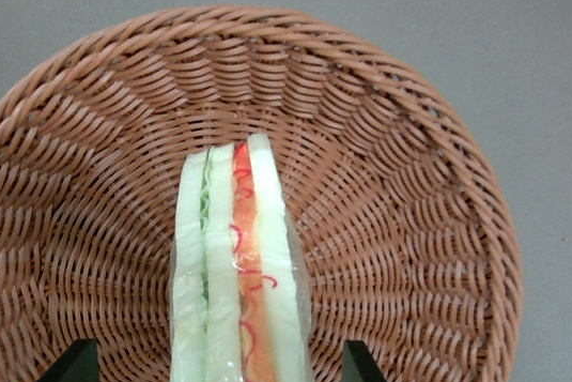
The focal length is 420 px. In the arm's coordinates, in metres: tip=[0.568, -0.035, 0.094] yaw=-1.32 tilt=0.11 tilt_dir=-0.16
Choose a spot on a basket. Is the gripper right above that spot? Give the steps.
Basket: pixel (50, 234)
Where the gripper would land: (223, 347)
Gap right in the picture ≈ -0.101 m
Gap up in the picture ≈ 0.037 m
Picture right, in the arm's axes = (cos(yaw), sin(yaw)) = (cos(-1.32), sin(-1.32)) = (0.248, -0.969)
Picture up, in the arm's axes = (-sin(yaw), cos(yaw)) = (0.969, 0.248)
Move = gap right × picture right + gap up × picture up = -0.101 × (0.248, -0.969) + 0.037 × (0.969, 0.248) = (0.011, 0.107) m
Goal = tip + move = (0.568, -0.035) + (0.011, 0.107) = (0.579, 0.072) m
Length of the move = √(0.011² + 0.107²) = 0.108 m
Lined up (within 0.02 m)? 0.108 ≥ 0.02, so no
